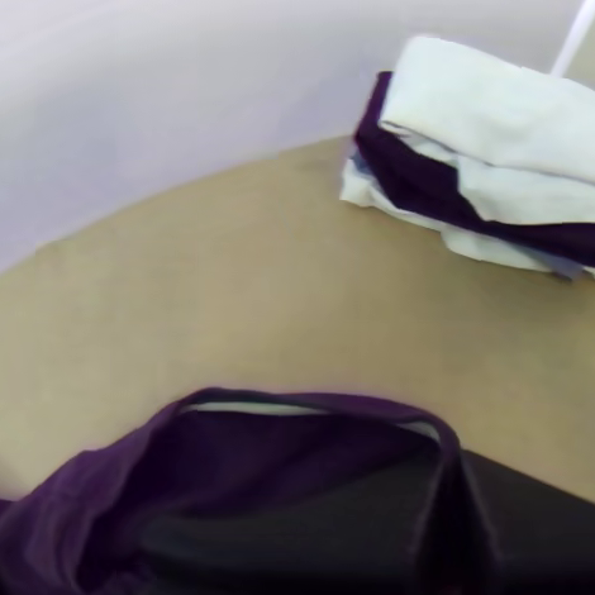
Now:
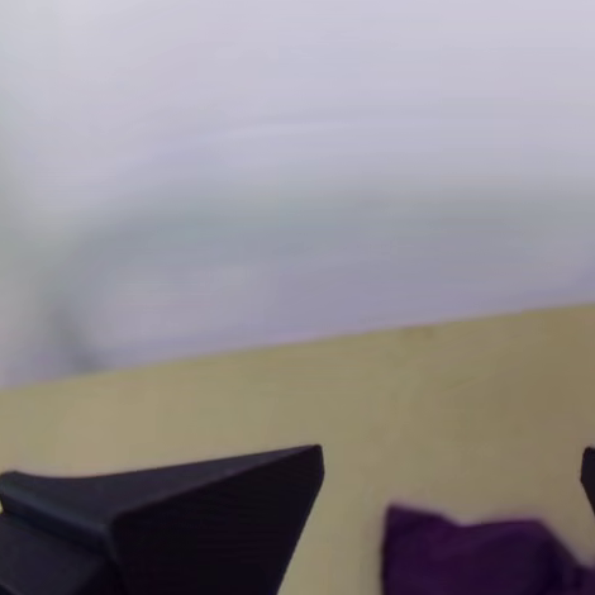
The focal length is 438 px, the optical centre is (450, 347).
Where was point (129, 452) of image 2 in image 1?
out of view
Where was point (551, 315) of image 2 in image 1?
[198, 187]
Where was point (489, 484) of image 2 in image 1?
[84, 419]
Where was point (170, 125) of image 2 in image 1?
out of view
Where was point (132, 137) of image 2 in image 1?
out of view
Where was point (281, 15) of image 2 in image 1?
out of view
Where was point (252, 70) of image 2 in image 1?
out of view
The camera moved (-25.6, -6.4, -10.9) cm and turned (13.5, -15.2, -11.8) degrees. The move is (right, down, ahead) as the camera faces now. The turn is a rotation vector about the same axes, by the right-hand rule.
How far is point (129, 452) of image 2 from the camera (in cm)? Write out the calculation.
In image 1: out of view, so can't triangulate
Estimated depth ≈ 33.9 cm
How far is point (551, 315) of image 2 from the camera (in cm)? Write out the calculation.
In image 1: (198, 187)
Lens distortion: too large to triangulate
Estimated depth ≈ 57.2 cm
